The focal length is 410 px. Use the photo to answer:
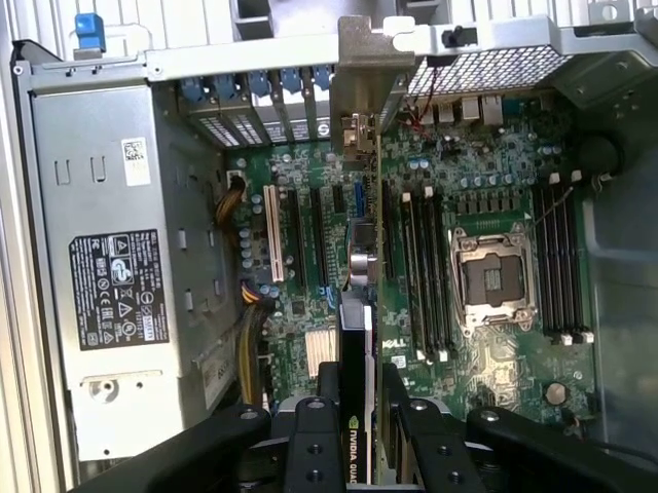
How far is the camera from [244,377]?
0.297 metres

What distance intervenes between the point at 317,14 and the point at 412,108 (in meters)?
0.137

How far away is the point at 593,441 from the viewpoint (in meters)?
0.380

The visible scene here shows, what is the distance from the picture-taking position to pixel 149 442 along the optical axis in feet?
0.761

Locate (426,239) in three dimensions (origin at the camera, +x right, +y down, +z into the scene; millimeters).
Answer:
(88, -10, 371)

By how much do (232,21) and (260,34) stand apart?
0.095ft

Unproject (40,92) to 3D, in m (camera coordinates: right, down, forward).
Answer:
(-0.159, -0.087, 0.221)

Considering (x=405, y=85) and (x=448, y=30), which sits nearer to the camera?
(x=448, y=30)

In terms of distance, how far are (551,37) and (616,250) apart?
0.675 feet

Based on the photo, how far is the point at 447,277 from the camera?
37.3cm

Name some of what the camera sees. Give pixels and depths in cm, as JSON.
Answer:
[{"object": "gpu", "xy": [357, 328], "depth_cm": 14.4}]

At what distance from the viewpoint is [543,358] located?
0.378 m

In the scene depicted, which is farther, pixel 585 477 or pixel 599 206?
pixel 599 206

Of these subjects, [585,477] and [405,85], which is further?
[405,85]

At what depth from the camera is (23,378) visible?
38.6 cm

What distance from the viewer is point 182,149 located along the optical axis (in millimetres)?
266

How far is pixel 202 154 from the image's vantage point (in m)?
0.310

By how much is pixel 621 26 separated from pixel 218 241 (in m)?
0.307
